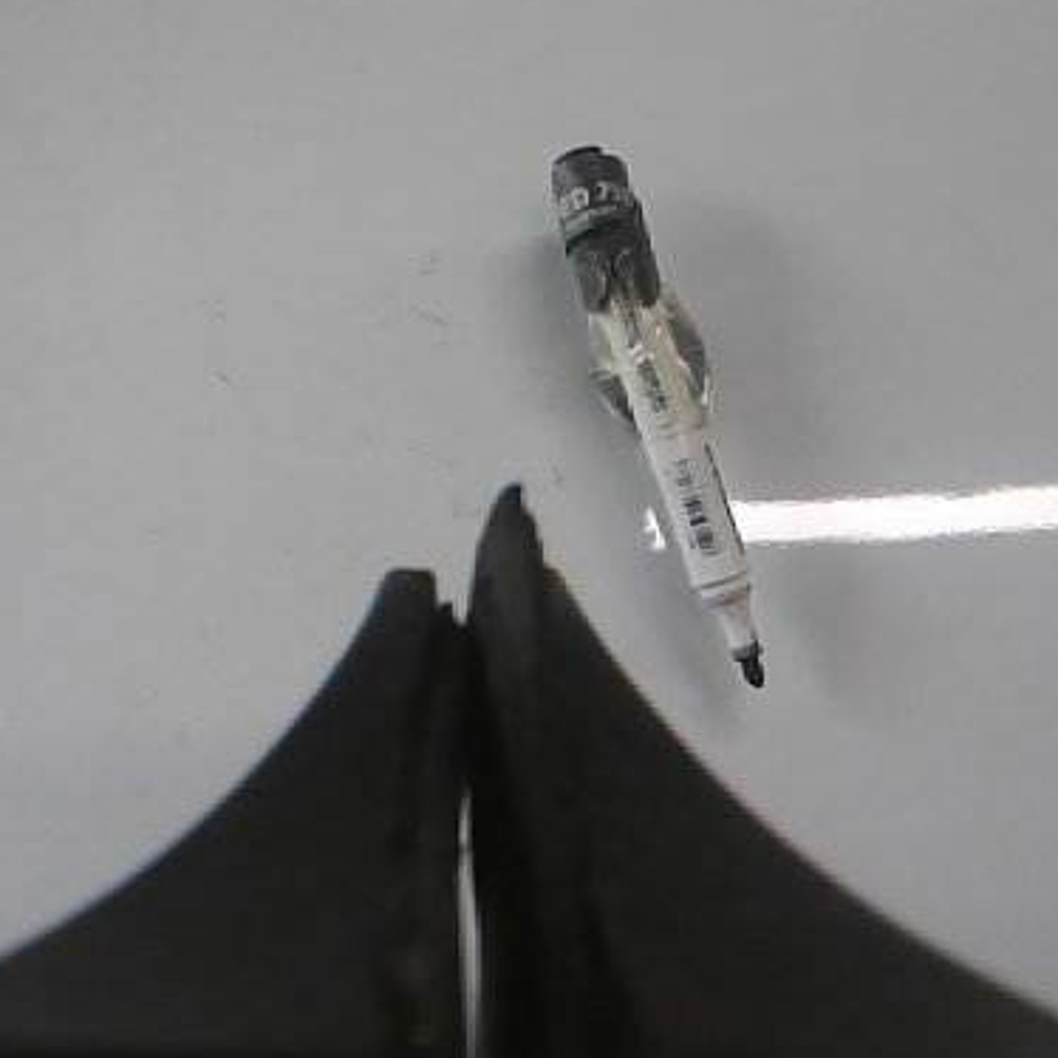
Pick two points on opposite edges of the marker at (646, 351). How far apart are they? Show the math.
True span ≈ 11.6 cm
Edge pixels: (559, 155), (752, 590)
Span in the image = √((752 - 559)² + (590 - 155)²) = 476 px
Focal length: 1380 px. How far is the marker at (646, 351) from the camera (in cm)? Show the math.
Distance = focal length × true span / span in the image = 1380 × 11.6 / 476 = 33.6 cm
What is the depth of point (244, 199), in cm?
37.7
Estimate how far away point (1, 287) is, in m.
0.38
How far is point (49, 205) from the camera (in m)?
0.38
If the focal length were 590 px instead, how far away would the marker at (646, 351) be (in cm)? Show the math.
Distance = focal length × true span / span in the image = 590 × 11.6 / 476 = 14.4 cm
